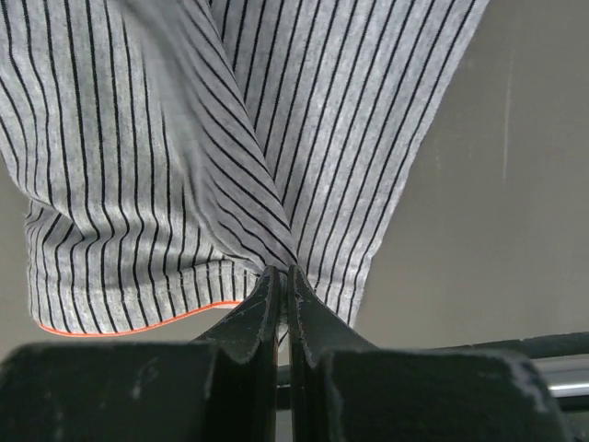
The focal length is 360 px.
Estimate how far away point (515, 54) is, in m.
0.13
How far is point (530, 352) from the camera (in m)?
0.20
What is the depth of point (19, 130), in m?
0.15
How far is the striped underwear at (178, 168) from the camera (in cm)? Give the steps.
Real size ≈ 17.5 cm
Endpoints: (7, 168), (409, 168)
Size in the image = 409 - 7 = 402 px
Depth = focal length · real size / size in the image = 360 · 17.5 / 402 = 15.7 cm
